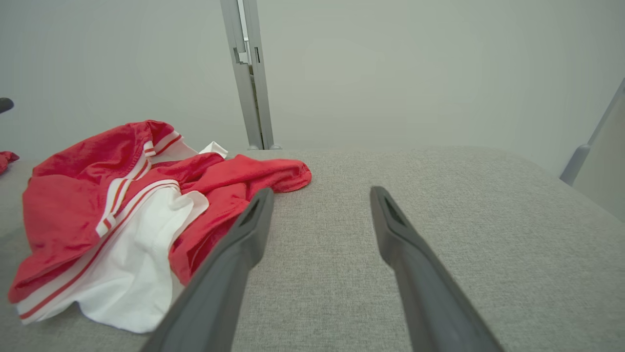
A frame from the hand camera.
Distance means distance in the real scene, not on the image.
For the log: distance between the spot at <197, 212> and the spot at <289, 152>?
21 centimeters
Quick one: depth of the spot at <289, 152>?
40 centimeters
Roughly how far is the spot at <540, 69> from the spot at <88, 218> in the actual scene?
92 centimeters
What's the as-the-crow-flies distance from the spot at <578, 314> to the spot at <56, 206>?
42 centimeters
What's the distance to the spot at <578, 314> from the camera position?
16 centimeters
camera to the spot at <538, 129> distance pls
67 centimeters
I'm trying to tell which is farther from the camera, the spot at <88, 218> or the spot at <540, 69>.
the spot at <540, 69>
